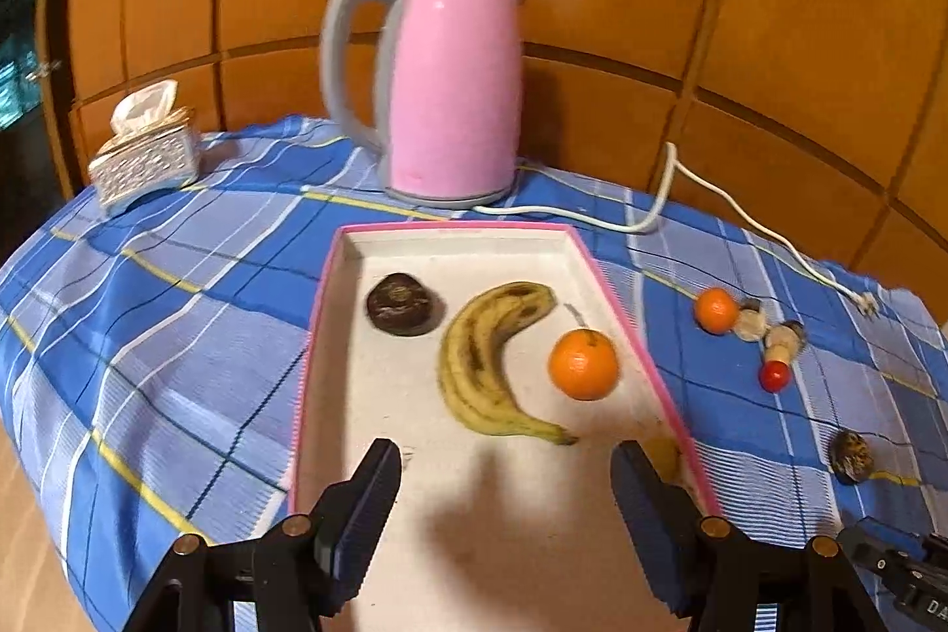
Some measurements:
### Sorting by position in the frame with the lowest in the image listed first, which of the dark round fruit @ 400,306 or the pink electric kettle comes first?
The dark round fruit

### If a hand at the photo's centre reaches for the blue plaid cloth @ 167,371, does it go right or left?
Left

